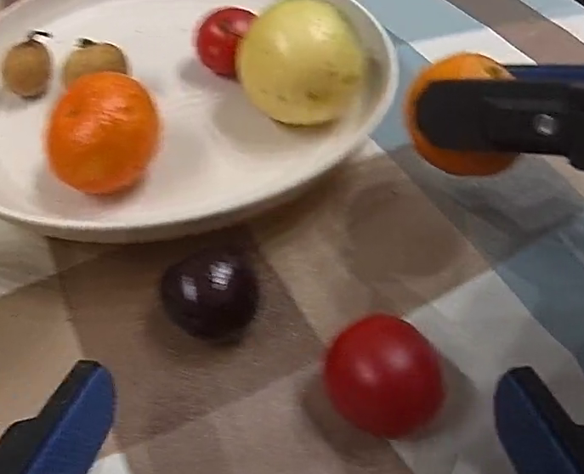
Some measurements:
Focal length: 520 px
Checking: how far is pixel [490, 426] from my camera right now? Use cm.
13.5 cm

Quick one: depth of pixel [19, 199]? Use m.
0.172 m

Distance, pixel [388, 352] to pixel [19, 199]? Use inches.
5.5 in

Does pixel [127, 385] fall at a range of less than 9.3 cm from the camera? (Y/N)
N

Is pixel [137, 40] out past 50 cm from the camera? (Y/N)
N

